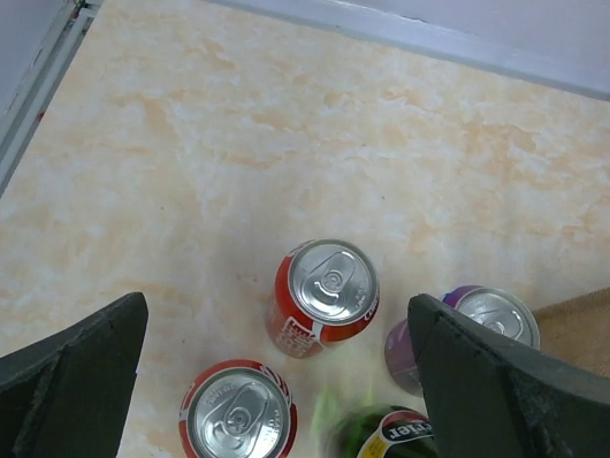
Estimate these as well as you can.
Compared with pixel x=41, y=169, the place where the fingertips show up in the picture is lower.
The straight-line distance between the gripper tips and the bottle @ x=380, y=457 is 13 centimeters.
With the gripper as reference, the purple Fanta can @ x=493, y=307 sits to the right.
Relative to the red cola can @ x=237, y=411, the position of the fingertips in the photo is higher.
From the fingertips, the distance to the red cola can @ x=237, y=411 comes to 11 centimeters.
